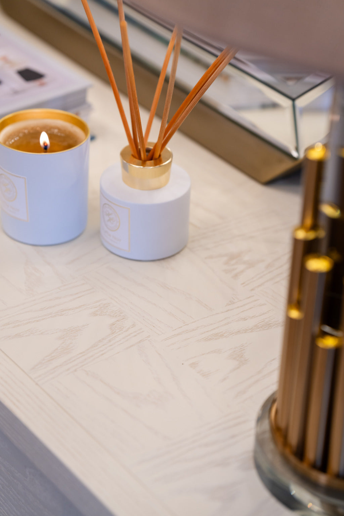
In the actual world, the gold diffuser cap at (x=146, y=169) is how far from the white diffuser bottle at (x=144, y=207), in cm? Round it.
3 cm.
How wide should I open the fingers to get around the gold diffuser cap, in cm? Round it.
4 cm.
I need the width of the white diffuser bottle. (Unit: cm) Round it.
7 cm.
